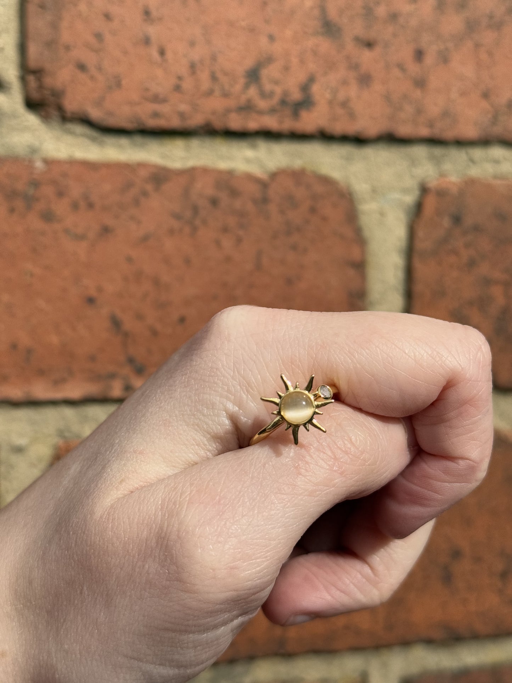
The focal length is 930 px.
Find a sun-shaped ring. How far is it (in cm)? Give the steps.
Pixel: (296, 408)
Opposite edges: (249, 441), (330, 386)
Span in pixels = sqrt((330 - 249)**2 + (441 - 386)**2) = 98 px
True span ~ 1.9 cm
Distance from the camera = focal length * true span / span in pixels = 930 * 1.9 / 98 = 18.0 cm
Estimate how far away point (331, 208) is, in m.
0.25
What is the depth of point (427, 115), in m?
0.26
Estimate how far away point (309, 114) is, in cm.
24.9
